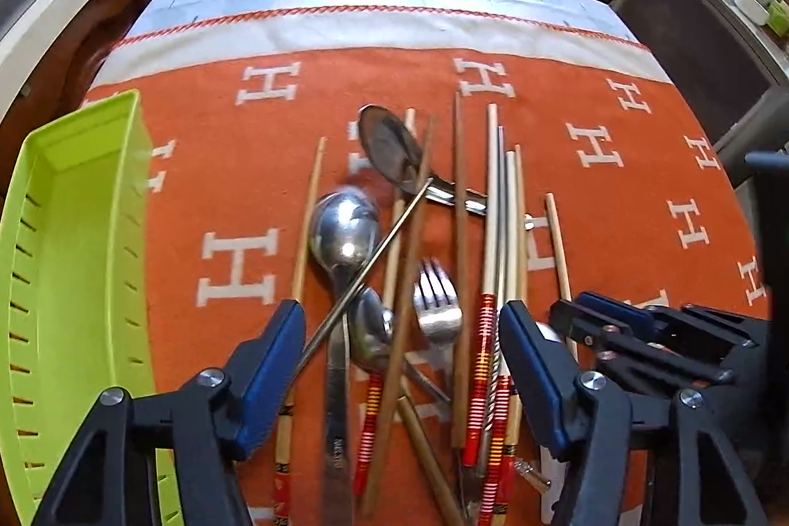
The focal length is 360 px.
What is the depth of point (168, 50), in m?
0.270
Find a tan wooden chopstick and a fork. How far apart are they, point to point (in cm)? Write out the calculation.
Tan wooden chopstick: at (276, 516), depth ~ 12.4 cm
Fork: at (433, 298), depth ~ 17.8 cm
Difference in the image plane ~ 13.1 cm
Depth difference = 17.8 - 12.4 = 5.4 cm
Distance = sqrt(difference in the image plane**2 + depth difference**2) = sqrt(13.1**2 + 5.4**2) = 14.2 cm
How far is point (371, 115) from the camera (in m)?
0.191
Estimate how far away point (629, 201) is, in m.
0.242
